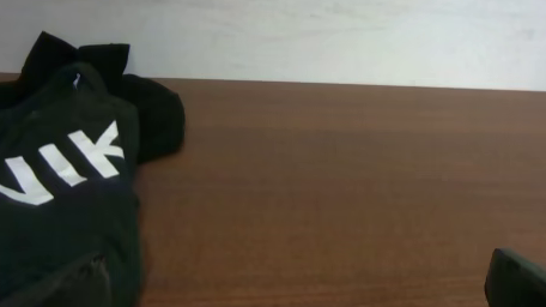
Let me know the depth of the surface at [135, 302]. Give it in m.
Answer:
0.284
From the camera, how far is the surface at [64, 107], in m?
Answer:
0.462
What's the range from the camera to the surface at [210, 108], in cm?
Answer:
54.0
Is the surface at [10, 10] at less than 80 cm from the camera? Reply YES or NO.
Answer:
YES
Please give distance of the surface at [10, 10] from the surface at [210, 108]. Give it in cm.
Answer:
32.7
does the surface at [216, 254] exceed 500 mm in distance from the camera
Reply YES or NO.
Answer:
NO
